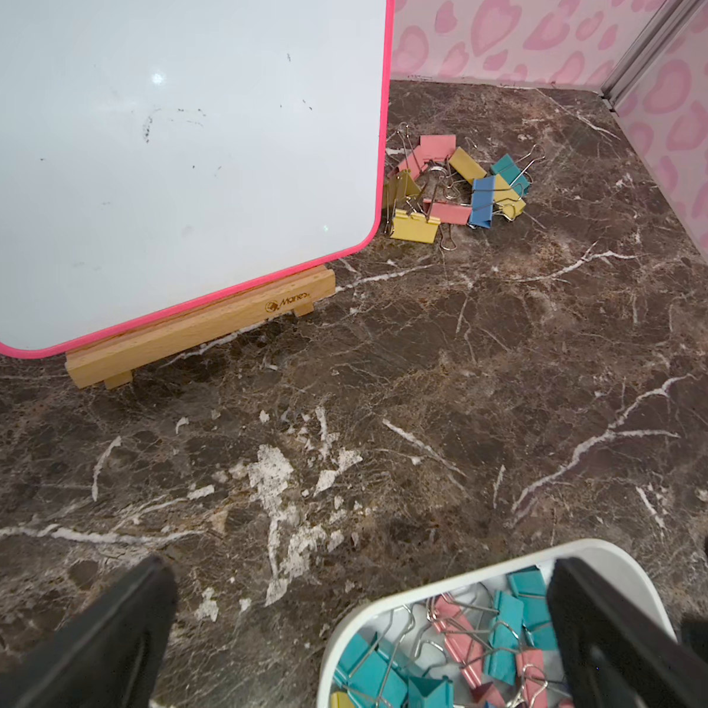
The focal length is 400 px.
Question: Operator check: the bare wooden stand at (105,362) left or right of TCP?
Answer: left

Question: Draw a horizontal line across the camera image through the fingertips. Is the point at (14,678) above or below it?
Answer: below

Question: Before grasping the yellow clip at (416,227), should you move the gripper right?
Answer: yes

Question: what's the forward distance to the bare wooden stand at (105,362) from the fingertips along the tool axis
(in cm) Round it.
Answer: 16 cm

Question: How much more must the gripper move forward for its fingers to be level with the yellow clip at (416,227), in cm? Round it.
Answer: 37 cm

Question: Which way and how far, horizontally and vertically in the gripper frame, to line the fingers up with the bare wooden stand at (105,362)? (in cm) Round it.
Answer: 16 cm left, 3 cm down

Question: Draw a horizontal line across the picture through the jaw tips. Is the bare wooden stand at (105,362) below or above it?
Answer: above

